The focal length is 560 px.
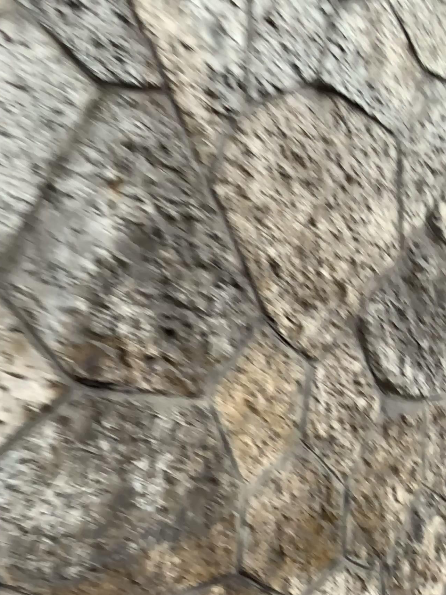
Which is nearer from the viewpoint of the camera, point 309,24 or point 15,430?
point 15,430

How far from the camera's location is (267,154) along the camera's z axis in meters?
1.26

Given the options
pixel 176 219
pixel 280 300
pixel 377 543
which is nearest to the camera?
pixel 176 219

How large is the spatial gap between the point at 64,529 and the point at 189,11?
1.06 m

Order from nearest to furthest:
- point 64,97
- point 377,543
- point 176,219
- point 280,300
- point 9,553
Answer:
point 9,553 → point 64,97 → point 176,219 → point 280,300 → point 377,543

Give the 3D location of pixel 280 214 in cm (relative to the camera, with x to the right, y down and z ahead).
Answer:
(13, -19, 127)

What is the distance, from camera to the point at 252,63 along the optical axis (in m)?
1.24

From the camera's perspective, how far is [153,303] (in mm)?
1113

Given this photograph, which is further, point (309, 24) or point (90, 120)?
point (309, 24)

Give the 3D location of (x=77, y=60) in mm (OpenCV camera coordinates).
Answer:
(-275, -447, 1055)

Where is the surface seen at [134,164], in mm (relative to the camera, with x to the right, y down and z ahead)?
(-174, -261, 1100)

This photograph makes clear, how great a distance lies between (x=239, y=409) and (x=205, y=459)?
0.13 metres

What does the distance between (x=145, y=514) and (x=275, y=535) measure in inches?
12.3

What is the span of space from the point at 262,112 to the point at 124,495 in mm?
863

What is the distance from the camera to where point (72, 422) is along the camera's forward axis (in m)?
1.03

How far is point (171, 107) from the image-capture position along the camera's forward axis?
1.14 meters

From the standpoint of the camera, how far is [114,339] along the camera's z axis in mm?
1072

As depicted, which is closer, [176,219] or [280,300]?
[176,219]

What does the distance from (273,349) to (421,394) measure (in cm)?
47

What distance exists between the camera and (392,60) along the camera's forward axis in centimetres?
145

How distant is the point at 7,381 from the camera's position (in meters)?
0.97

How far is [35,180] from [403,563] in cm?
126

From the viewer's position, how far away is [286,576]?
4.05ft
